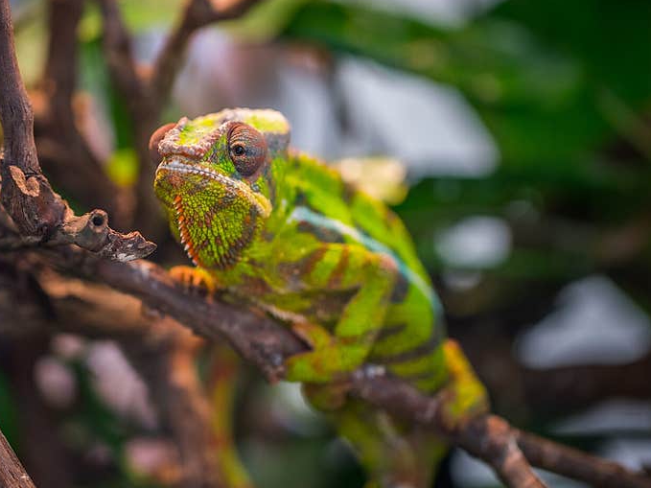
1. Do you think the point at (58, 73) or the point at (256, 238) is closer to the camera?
the point at (256, 238)
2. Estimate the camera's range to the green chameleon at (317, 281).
14.8 inches
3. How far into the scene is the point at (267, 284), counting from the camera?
14.6 inches
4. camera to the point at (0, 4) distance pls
11.2 inches
